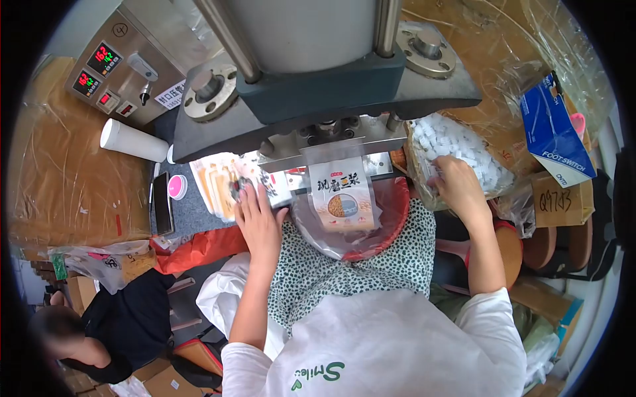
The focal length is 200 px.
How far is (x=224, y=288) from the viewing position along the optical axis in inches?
21.65

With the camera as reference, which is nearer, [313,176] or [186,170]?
[313,176]

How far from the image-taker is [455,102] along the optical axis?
11.1cm

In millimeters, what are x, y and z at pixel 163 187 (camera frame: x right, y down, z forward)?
(-402, -31, 414)

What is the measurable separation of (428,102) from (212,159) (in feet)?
1.35

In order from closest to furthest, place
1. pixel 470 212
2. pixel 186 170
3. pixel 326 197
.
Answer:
pixel 470 212 → pixel 326 197 → pixel 186 170

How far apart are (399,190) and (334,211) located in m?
0.30

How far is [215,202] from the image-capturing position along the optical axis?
0.38m

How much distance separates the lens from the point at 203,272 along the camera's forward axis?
1.01 meters

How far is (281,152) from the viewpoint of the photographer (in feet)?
0.83

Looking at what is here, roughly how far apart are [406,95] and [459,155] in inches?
10.71

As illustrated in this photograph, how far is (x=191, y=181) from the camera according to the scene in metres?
0.41

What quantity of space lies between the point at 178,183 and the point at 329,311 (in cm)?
42.2

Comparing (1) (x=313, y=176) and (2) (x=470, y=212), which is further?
(1) (x=313, y=176)

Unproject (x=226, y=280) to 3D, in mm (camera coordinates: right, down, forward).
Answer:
(-292, 256, 558)

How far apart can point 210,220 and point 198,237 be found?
0.873 ft

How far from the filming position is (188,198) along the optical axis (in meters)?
0.41

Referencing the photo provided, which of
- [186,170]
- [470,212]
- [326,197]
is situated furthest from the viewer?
[186,170]

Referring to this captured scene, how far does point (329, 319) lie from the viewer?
264 mm

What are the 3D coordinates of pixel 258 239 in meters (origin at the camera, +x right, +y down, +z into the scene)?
(-0.108, 0.071, 0.344)

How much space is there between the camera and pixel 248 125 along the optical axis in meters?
0.12

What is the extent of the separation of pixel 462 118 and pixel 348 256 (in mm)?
433
